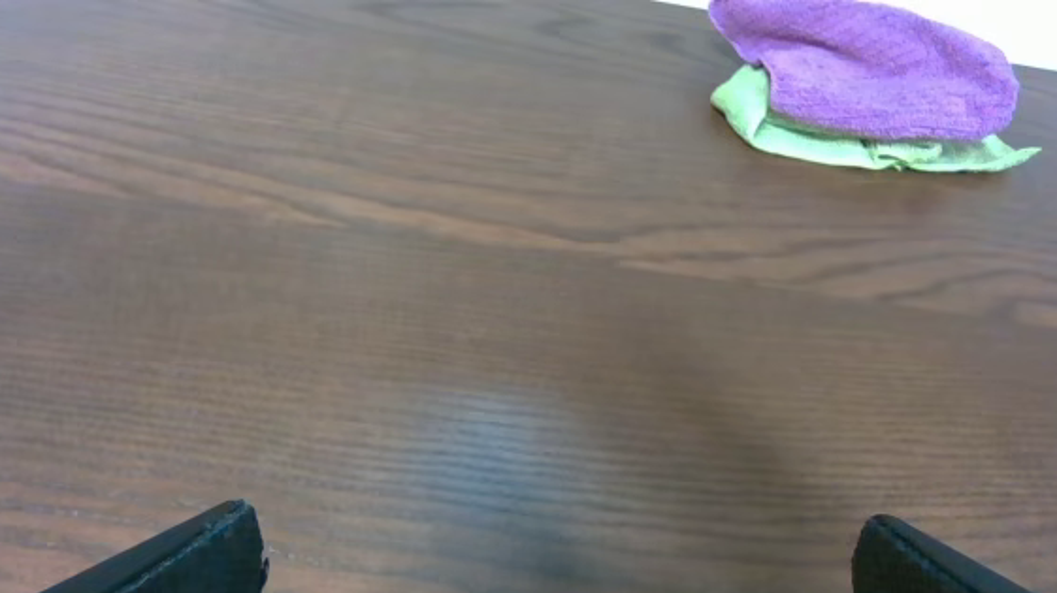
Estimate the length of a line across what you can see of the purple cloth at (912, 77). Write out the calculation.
Physical span: about 18.6 cm
Edge pixels: (735, 48), (1015, 95)
Span in the image = sqrt((1015 - 735)^2 + (95 - 48)^2) = 284 px
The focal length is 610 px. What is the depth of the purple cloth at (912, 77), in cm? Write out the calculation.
Distance = focal length * physical span / span in the image = 610 * 18.6 / 284 = 40.0 cm
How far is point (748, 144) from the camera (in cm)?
40.4
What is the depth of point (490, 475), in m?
0.232
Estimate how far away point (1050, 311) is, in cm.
33.8
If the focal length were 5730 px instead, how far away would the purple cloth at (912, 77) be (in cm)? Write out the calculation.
Distance = focal length * physical span / span in the image = 5730 * 18.6 / 284 = 375.3 cm
